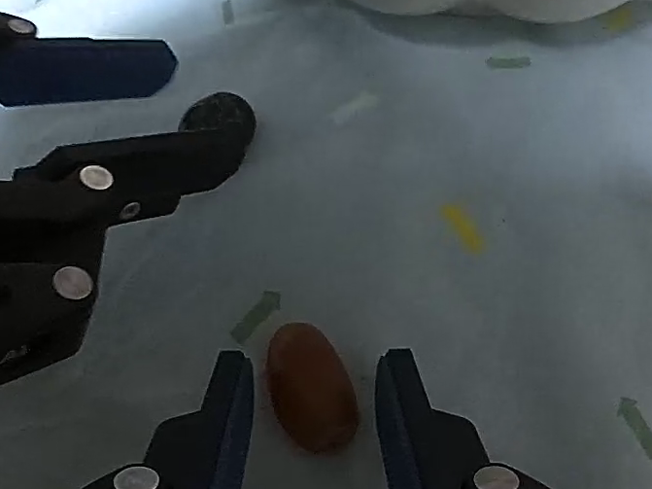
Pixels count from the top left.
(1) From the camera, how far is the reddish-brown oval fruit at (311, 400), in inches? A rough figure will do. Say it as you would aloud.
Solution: five inches
